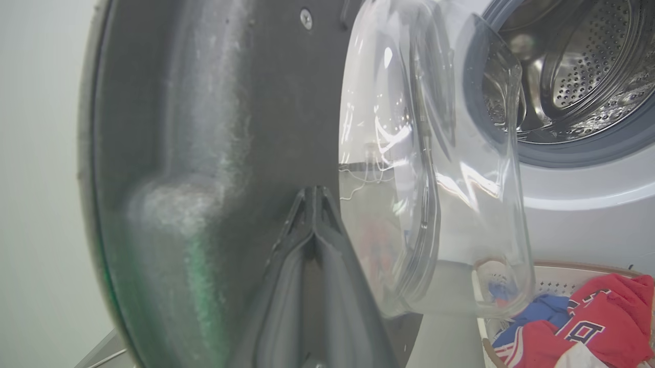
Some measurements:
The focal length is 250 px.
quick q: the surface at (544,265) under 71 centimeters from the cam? Yep.
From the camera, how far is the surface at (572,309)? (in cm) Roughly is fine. ~40 centimeters.
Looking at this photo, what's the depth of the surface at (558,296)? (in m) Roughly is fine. ~0.46 meters.
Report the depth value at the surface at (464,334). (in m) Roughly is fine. ~0.53 meters.
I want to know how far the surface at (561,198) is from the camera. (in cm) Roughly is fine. ~46 centimeters.
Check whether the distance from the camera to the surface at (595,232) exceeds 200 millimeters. Yep.
